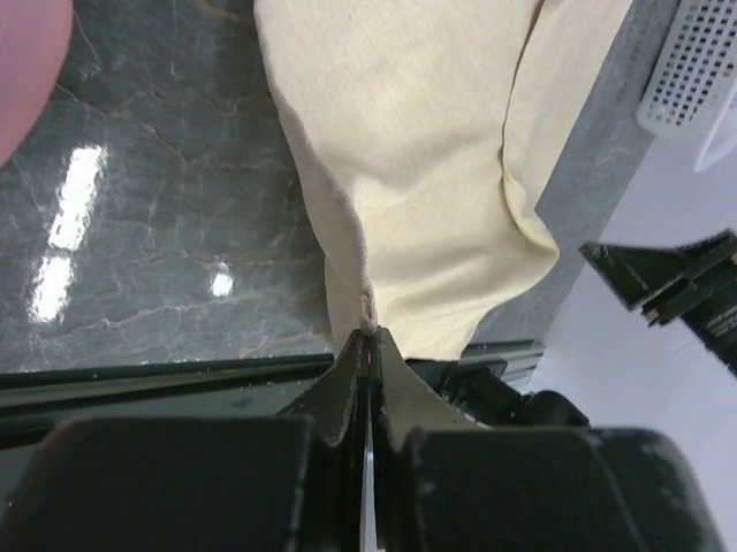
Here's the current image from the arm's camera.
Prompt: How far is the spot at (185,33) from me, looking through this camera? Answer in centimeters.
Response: about 18.5 centimeters

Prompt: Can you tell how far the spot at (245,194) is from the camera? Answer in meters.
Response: about 0.242 meters

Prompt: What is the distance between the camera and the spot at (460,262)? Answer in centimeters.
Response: about 43.7 centimeters

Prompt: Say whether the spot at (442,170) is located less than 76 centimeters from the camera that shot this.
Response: yes

